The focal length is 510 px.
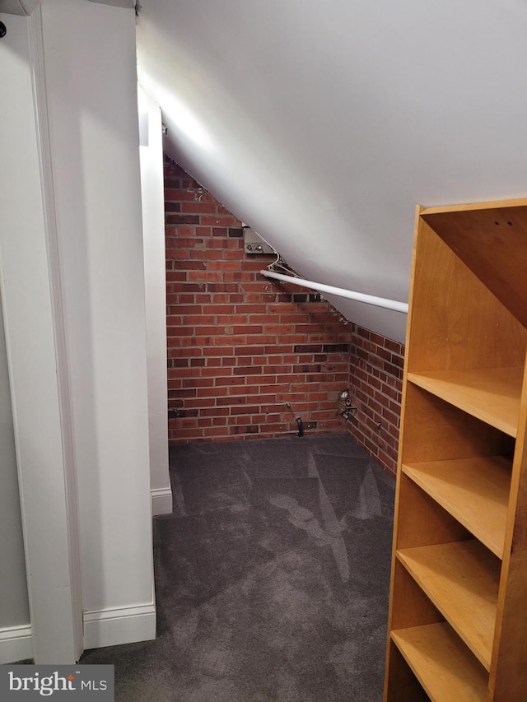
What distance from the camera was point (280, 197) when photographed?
6.65 feet

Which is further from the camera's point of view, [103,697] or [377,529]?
[377,529]

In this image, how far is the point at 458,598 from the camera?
125 cm

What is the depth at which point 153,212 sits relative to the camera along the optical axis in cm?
245

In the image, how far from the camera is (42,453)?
1606 mm

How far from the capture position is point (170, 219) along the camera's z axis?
3.32m

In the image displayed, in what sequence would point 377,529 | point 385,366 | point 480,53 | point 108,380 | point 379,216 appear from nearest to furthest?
point 480,53 → point 379,216 → point 108,380 → point 377,529 → point 385,366

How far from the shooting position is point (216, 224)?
3396 millimetres

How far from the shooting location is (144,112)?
2355 mm

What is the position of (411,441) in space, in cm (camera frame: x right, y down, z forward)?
(40, 24, 138)

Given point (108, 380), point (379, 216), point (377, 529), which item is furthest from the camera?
point (377, 529)

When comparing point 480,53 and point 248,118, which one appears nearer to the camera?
point 480,53

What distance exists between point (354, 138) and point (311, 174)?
0.39 m

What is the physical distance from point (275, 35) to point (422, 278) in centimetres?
64

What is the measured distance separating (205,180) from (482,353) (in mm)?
2197

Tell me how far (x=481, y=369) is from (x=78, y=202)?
4.17 ft

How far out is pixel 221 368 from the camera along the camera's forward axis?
11.8ft

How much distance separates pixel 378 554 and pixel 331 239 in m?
1.46

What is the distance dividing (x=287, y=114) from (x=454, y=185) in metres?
0.48

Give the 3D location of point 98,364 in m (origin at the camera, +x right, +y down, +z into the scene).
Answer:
(-0.55, 0.05, 1.69)

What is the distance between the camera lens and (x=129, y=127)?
5.14 ft

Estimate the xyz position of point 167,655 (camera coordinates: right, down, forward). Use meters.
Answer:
(-0.34, 1.07, 1.80)

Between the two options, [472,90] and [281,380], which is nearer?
[472,90]
